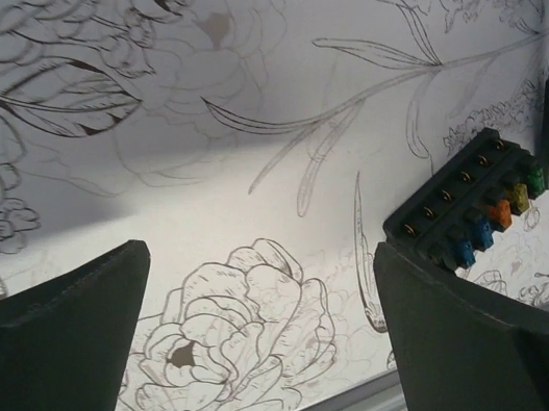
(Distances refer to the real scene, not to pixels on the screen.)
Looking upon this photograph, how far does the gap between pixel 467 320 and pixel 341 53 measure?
0.140 meters

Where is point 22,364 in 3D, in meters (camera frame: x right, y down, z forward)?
(-0.047, 0.030, 0.074)

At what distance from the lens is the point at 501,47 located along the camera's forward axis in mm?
237

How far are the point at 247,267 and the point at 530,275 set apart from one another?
28.0cm

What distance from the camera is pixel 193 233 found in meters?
0.184

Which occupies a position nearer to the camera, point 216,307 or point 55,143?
point 55,143

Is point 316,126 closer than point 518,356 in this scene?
No

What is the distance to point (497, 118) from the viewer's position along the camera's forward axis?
25.8 centimetres

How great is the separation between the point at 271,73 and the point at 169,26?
1.83 inches

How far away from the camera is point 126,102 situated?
0.150 meters

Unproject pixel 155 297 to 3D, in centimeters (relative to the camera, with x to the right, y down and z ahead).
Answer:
(-5.4, 4.2, 18.6)

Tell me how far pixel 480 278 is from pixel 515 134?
0.113 metres

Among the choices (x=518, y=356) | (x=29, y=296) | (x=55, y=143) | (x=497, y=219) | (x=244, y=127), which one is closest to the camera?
(x=518, y=356)

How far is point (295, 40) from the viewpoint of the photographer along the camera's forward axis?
0.174 meters

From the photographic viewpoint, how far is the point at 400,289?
12.3cm

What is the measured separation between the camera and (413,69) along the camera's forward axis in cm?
21.1

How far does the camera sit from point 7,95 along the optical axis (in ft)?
0.431

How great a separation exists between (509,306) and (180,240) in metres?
0.132

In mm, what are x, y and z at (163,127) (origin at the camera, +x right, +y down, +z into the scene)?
(-44, -31, 160)

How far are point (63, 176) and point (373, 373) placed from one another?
246mm

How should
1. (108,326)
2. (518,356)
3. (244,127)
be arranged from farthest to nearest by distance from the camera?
(244,127) → (108,326) → (518,356)

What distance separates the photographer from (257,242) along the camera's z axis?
20.3 cm

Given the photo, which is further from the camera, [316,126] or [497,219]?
[497,219]
